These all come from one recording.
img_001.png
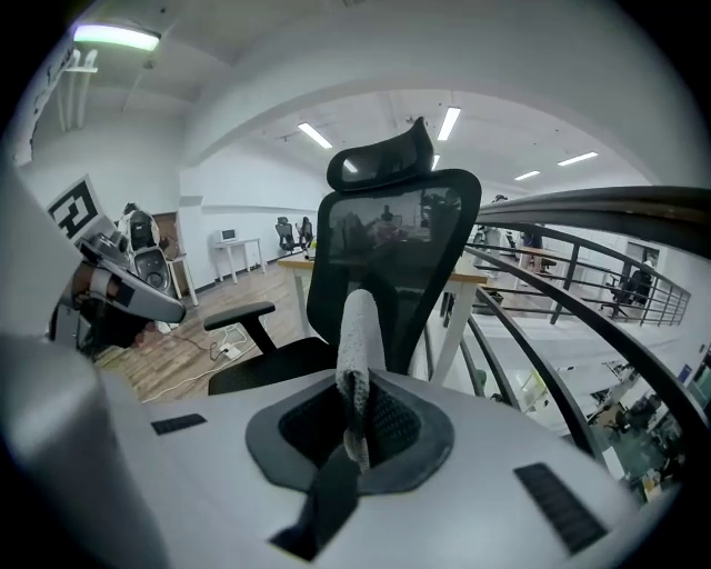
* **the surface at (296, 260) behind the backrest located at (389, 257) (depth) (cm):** 30.1
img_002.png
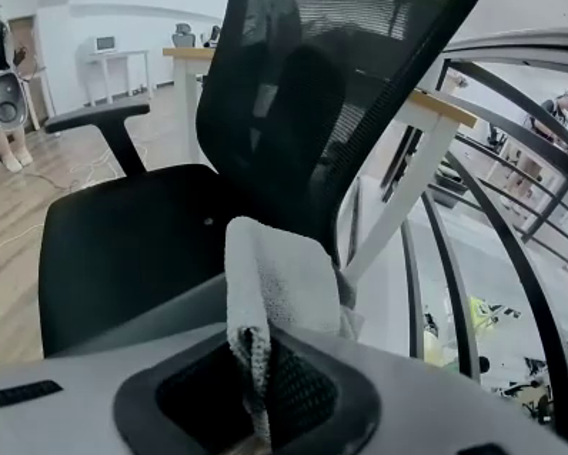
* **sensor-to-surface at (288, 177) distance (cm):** 34.5
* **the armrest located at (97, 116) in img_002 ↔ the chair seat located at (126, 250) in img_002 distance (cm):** 31.0
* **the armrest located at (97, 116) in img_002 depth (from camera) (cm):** 33.0
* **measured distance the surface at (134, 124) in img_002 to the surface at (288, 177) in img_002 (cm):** 237.5
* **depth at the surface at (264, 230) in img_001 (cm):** 376.5
